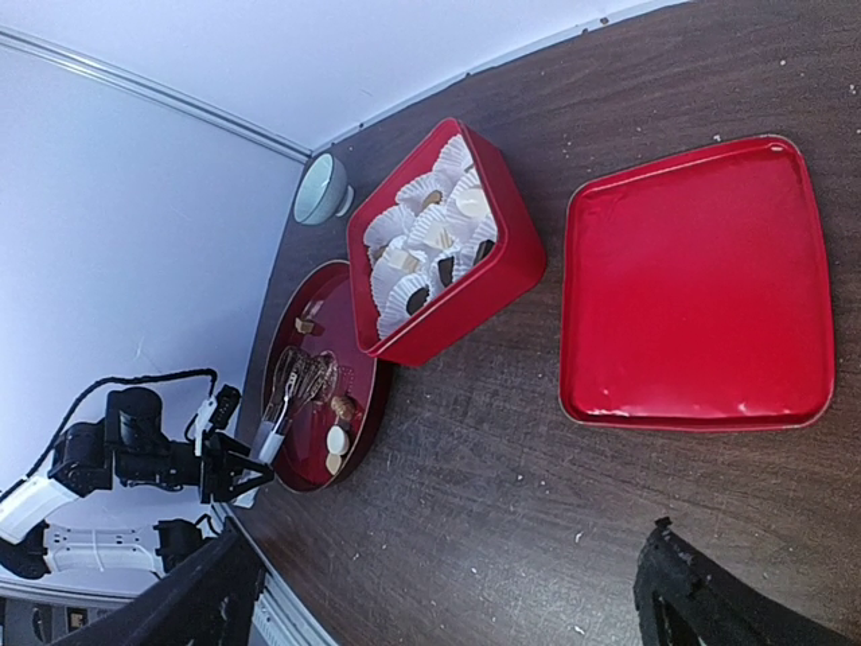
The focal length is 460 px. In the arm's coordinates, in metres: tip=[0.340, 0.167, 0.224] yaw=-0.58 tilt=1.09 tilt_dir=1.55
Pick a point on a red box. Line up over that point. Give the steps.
Red box: pixel (509, 272)
Where the gripper would land: (698, 514)
Gap right in the image ≈ -0.100 m
Gap up in the image ≈ 0.189 m
Image right, in the arm's axes = (cos(yaw), sin(yaw)) = (cos(-0.58), sin(-0.58)) = (0.836, -0.548)
Image up, in the arm's axes = (-sin(yaw), cos(yaw)) = (0.548, 0.836)
Move = gap right · image right + gap up · image up = -0.100 · (0.836, -0.548) + 0.189 · (0.548, 0.836) = (0.020, 0.213) m
New position = tip + move = (0.340, 0.167) + (0.020, 0.213) = (0.360, 0.380) m
Distance to move = √(0.020² + 0.213²) = 0.214 m
Lined up before the move (within 0.02 m)? 0.214 ≥ 0.02, so no
